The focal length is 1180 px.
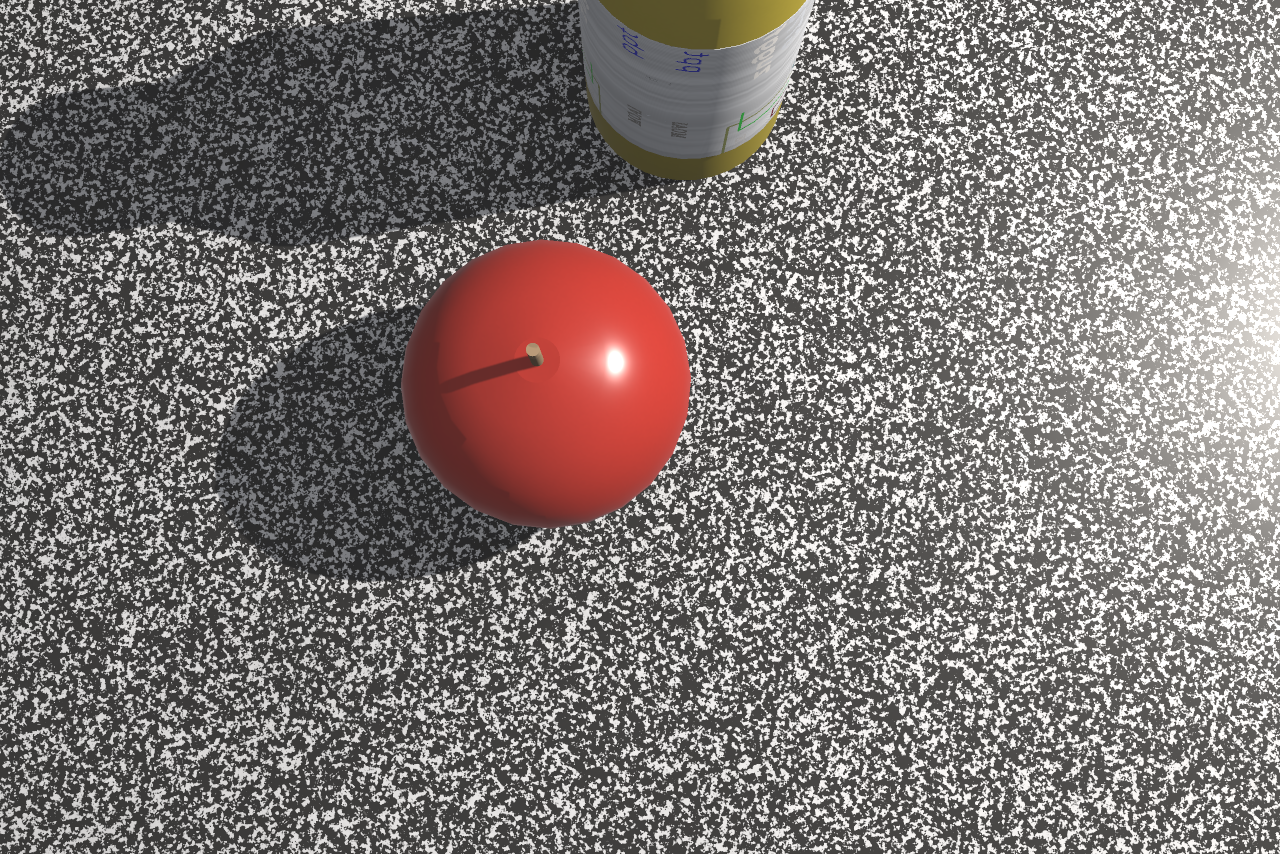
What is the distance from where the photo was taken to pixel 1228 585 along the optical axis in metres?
0.279

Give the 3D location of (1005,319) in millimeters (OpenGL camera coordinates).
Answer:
(88, 26, -287)

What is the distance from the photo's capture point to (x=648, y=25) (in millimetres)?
215

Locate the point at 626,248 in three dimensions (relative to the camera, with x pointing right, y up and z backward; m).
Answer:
(-0.003, 0.043, -0.288)

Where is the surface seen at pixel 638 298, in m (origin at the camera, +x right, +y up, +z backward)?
(0.000, 0.026, -0.239)

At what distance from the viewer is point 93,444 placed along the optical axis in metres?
0.281

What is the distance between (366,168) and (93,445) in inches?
3.65

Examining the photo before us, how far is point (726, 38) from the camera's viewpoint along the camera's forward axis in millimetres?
216

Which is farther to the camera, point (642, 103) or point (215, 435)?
point (215, 435)

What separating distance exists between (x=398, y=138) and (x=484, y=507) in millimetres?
104

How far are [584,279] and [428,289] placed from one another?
6.6cm

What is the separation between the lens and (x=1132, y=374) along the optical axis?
0.285 meters

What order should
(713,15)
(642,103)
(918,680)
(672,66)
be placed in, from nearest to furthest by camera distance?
(713,15)
(672,66)
(642,103)
(918,680)

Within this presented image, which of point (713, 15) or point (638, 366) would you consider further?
point (638, 366)

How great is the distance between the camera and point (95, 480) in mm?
280

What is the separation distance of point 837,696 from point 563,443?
97mm

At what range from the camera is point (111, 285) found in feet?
0.938

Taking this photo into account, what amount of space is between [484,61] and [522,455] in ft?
0.385

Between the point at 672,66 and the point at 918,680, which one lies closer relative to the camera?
the point at 672,66

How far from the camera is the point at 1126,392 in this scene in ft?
0.933

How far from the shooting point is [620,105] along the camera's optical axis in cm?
25.9

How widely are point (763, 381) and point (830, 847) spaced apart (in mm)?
109

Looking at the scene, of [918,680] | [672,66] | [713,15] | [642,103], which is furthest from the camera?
[918,680]
